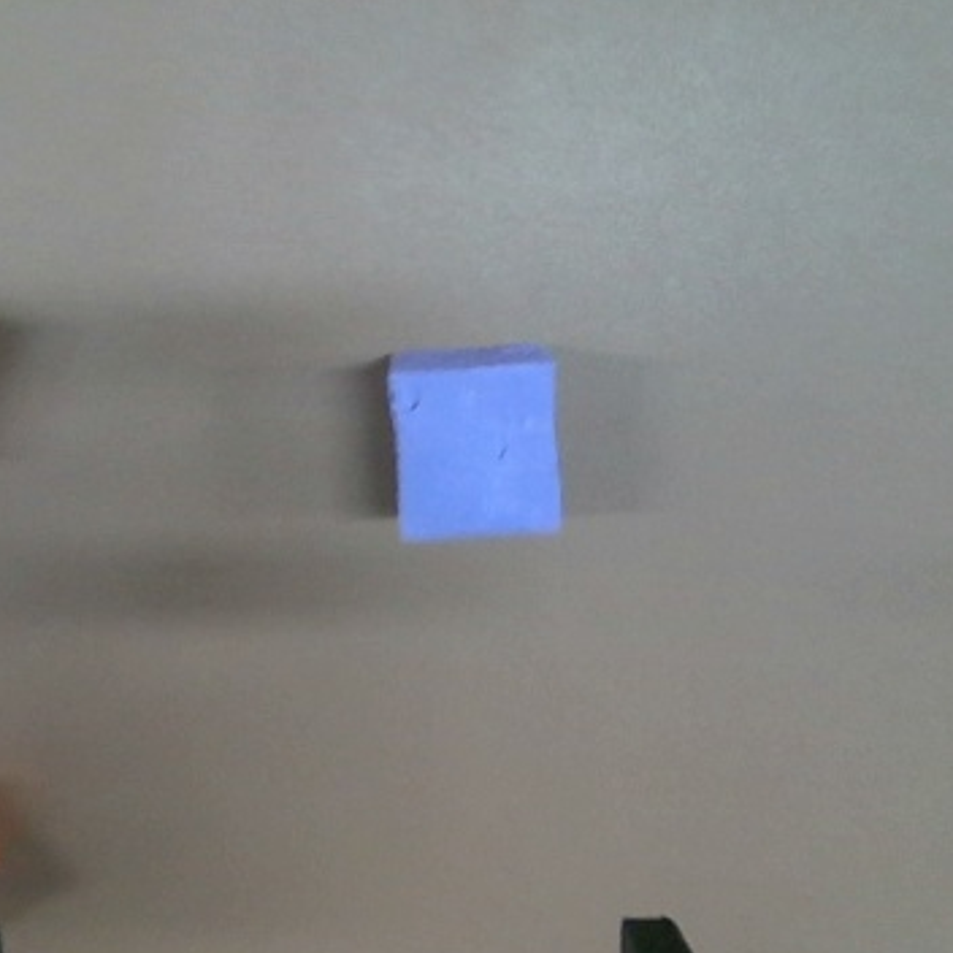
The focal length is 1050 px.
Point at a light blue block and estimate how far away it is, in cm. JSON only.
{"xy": [472, 412], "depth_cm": 37.5}
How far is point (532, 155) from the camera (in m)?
0.400
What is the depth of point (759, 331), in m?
0.417
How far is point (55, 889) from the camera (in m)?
0.502
